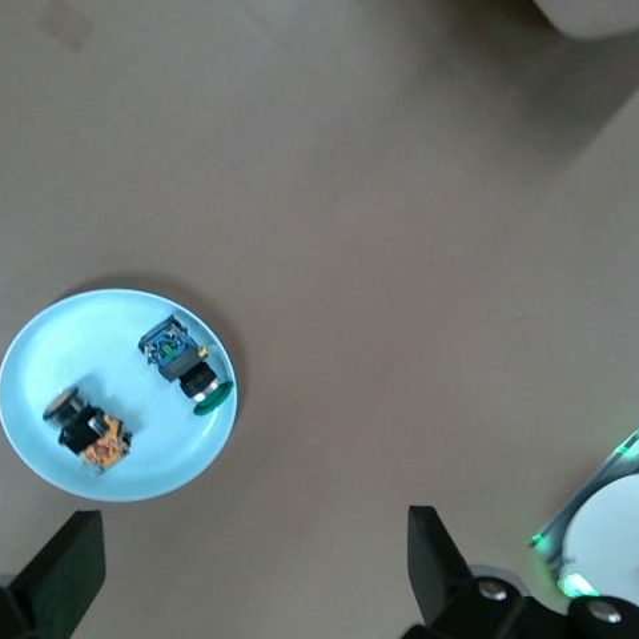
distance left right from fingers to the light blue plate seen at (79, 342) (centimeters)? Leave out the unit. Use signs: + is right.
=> -16.1
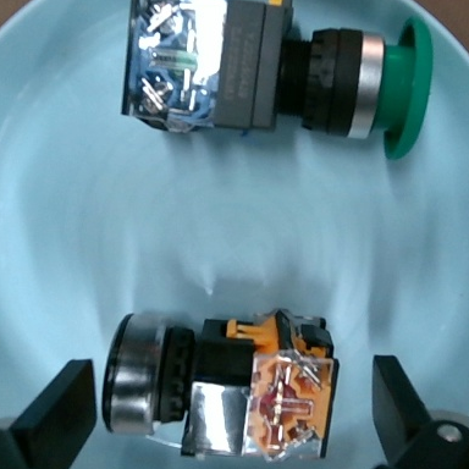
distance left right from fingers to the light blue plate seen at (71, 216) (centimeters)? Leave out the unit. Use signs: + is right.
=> -5.5
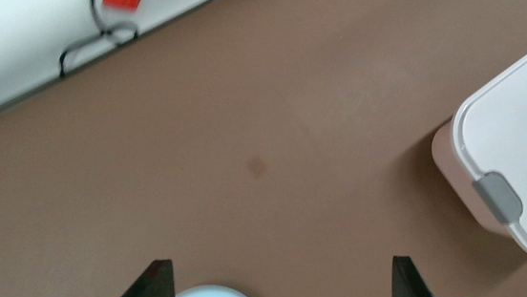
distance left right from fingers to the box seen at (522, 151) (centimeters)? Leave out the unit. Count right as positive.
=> 28.5
